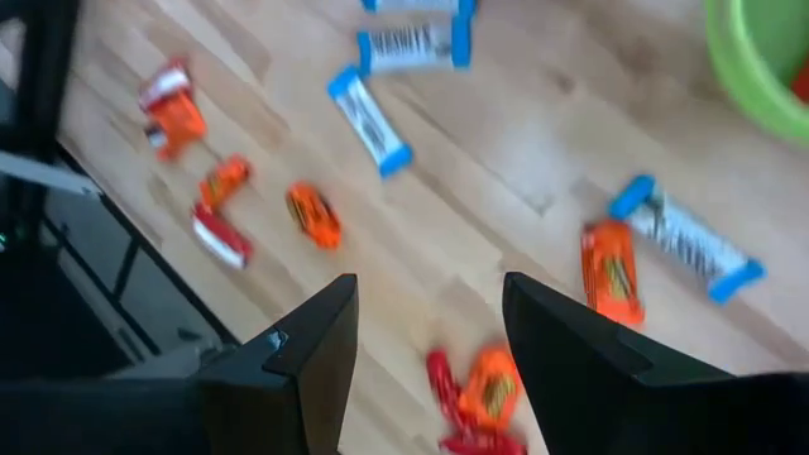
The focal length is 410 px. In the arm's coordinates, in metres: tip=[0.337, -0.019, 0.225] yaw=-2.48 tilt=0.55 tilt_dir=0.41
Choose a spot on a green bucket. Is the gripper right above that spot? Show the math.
Green bucket: pixel (754, 77)
Where the gripper would land: (574, 191)
Offset right in the image ≈ 0.075 m
Offset up in the image ≈ 0.063 m
Image right, in the arm's axes = (cos(yaw), sin(yaw)) = (cos(-2.48), sin(-2.48)) = (-0.789, -0.614)
Image up, in the arm's axes = (-sin(yaw), cos(yaw)) = (0.614, -0.789)
Move = offset right · image right + offset up · image up = 0.075 · (-0.789, -0.614) + 0.063 · (0.614, -0.789) = (-0.020, -0.096) m
Target = tip + move = (0.337, -0.019) + (-0.020, -0.096) = (0.317, -0.115) m
Length of the move = √((-0.020)² + (-0.096)²) = 0.098 m
Lined up (within 0.02 m)? 0.098 ≥ 0.02, so no
